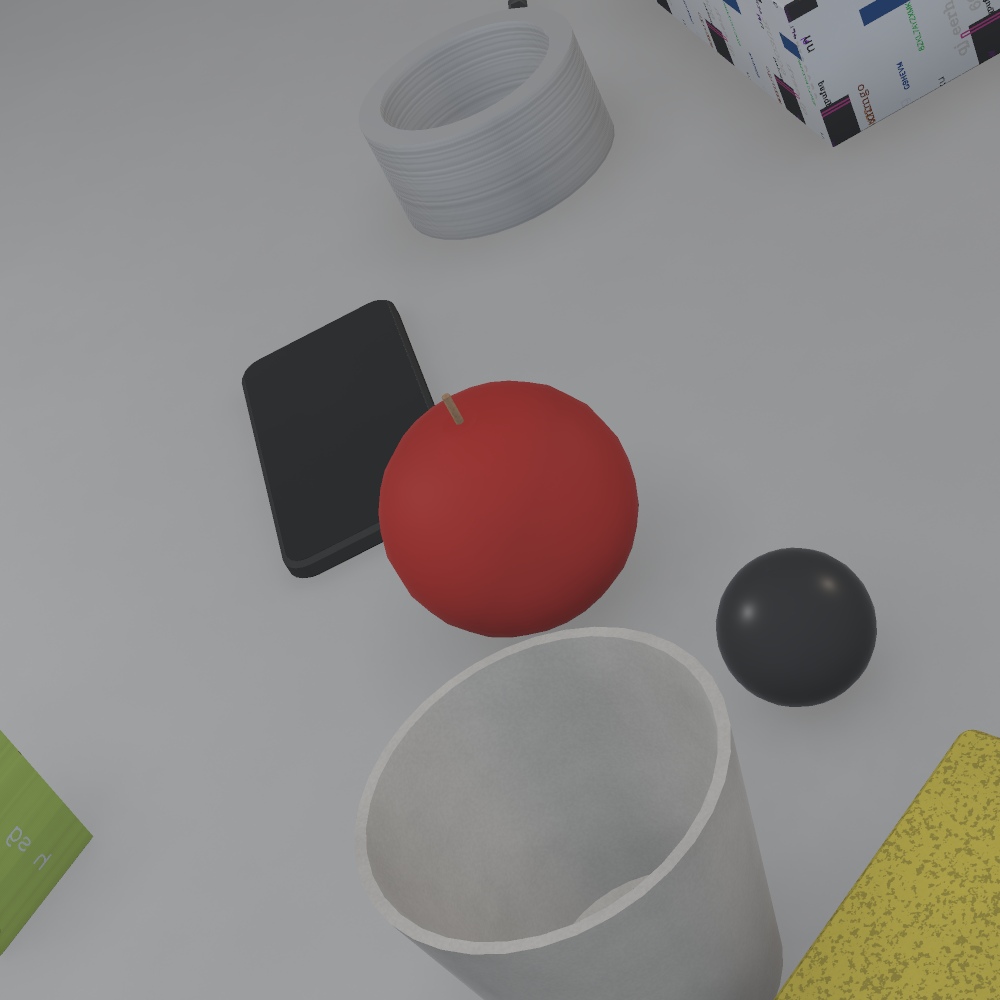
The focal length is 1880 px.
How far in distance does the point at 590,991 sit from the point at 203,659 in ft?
0.883

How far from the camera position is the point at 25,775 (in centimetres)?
57.2

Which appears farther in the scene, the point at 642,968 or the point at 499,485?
the point at 499,485

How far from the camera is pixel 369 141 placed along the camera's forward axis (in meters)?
0.769

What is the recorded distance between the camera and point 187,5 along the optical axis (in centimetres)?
110.1

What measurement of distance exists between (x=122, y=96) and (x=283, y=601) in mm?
489

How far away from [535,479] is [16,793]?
18.7 centimetres

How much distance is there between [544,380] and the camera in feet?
2.222

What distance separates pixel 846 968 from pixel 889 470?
19.4cm

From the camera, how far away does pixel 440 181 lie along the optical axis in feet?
2.476

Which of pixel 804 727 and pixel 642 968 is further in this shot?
pixel 804 727

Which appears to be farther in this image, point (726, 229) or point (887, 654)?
point (726, 229)

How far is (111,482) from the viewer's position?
748 millimetres

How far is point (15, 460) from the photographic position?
792 mm

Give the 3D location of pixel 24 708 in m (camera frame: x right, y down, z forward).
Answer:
(-0.167, 0.073, 0.661)

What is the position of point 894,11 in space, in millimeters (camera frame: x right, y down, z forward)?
(144, -178, 688)

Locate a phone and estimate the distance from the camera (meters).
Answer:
(333, 431), 0.694 meters

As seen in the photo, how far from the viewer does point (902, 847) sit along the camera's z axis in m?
0.435
